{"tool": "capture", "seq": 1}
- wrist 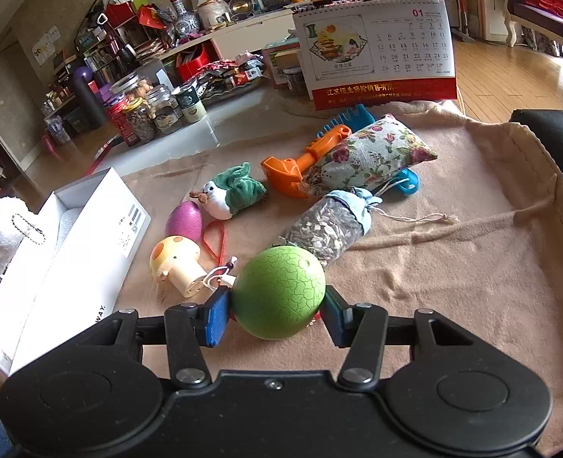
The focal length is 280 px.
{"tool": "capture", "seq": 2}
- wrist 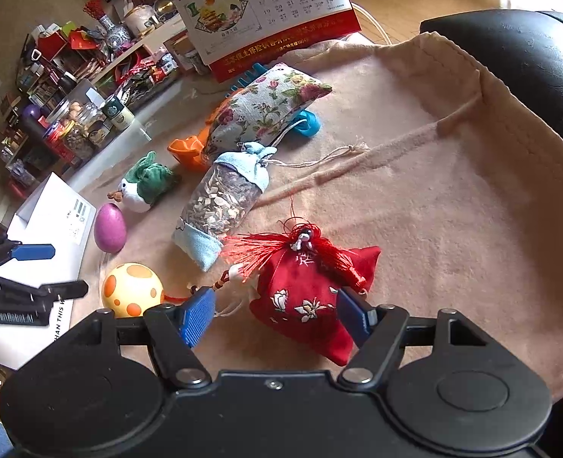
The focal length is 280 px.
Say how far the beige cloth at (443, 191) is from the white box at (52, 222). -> about 49.0 centimetres
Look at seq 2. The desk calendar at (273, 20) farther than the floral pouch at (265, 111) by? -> about 4.6 centimetres
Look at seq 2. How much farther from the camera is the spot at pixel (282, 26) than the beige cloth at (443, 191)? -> about 12.3 centimetres
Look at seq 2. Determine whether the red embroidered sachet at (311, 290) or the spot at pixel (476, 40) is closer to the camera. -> the red embroidered sachet at (311, 290)
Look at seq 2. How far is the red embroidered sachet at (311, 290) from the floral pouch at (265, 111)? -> about 19.7 centimetres
